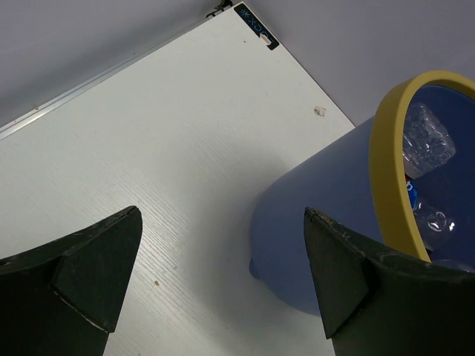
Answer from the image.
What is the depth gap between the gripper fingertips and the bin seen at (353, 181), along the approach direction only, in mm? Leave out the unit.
65
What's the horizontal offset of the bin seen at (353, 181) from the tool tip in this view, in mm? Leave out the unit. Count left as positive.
-102
